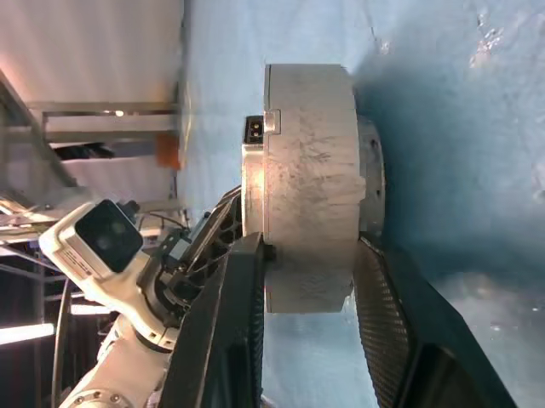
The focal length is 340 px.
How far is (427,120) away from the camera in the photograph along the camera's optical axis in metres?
0.109

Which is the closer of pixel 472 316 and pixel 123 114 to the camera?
pixel 472 316

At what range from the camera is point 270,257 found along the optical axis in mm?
92

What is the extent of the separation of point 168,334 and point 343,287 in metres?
0.154

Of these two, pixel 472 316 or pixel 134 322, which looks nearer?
pixel 472 316

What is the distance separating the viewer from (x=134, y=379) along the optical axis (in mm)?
237

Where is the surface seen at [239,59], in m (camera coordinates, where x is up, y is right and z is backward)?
(0.132, -0.028, -0.303)

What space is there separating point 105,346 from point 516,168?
0.273 metres

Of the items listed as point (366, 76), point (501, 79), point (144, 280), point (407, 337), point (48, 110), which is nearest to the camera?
point (407, 337)

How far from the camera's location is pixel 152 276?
205mm

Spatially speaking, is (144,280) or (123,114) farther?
(123,114)

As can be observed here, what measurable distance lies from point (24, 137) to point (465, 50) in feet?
3.314

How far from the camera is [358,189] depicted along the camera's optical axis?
0.087 metres

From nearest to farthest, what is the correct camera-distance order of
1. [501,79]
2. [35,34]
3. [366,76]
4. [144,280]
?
[501,79] → [366,76] → [144,280] → [35,34]

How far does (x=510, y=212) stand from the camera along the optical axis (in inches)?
3.41

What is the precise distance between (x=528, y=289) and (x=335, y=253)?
0.160 ft

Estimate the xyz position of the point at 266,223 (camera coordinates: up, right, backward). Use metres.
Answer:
(-0.005, -0.001, -0.089)

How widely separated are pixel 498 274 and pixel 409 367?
0.049 meters

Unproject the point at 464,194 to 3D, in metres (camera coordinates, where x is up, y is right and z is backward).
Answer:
(0.003, 0.057, -0.098)

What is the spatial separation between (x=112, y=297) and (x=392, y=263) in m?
0.181

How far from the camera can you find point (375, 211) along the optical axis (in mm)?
99

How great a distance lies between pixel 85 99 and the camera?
34.62 inches

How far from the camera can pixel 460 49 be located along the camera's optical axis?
3.78 inches
